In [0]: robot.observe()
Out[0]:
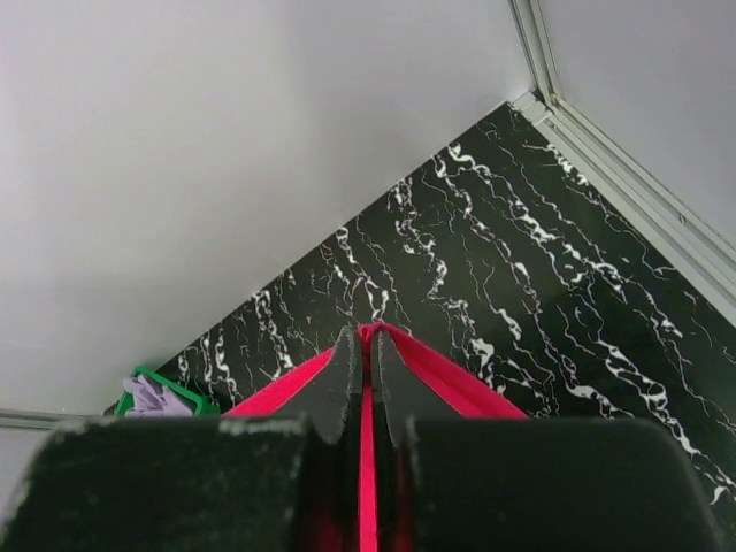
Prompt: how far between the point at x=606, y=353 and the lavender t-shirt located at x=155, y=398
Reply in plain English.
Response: My estimate is 80.9 centimeters.

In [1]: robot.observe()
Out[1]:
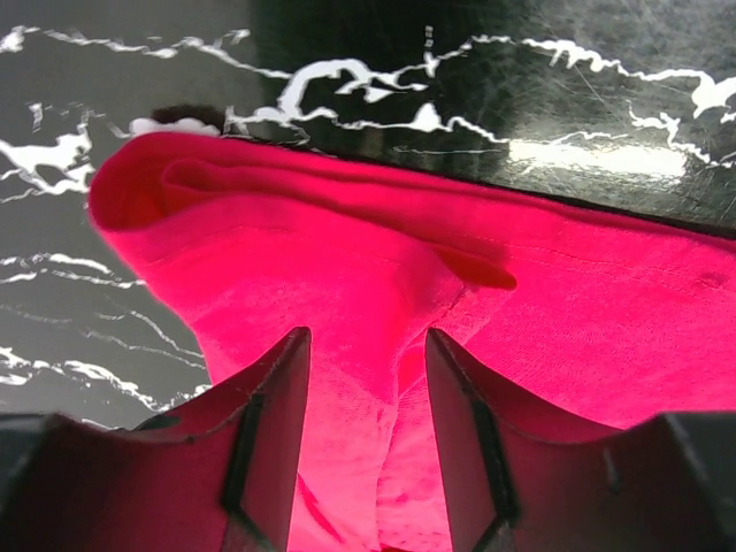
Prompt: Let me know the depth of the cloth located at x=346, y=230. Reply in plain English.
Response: Approximately 14.7 centimeters.

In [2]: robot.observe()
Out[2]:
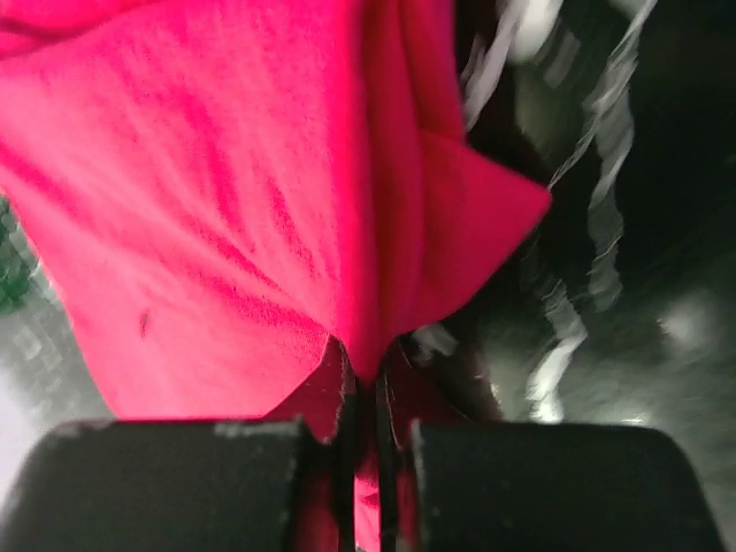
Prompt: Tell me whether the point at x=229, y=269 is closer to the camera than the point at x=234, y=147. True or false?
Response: false

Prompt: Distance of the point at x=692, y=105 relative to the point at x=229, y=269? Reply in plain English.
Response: Roughly 12.9 centimeters.

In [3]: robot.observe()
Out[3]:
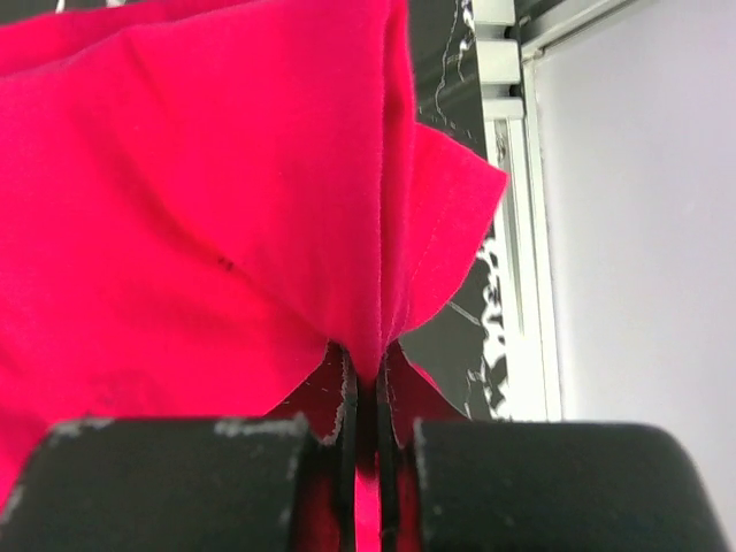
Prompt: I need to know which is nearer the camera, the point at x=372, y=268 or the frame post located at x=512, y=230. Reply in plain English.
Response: It's the point at x=372, y=268.

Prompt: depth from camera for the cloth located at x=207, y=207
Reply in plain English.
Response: The depth is 14.4 centimeters.

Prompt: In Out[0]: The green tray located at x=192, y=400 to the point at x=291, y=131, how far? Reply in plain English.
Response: It comes to 51.4 centimeters.

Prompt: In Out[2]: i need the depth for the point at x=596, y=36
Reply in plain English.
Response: Estimated at 8.3 centimeters.

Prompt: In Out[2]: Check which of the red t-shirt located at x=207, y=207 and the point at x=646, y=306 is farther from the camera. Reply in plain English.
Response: The red t-shirt located at x=207, y=207 is farther.

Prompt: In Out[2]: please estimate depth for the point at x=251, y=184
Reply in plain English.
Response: I'd say 13.0 centimeters.

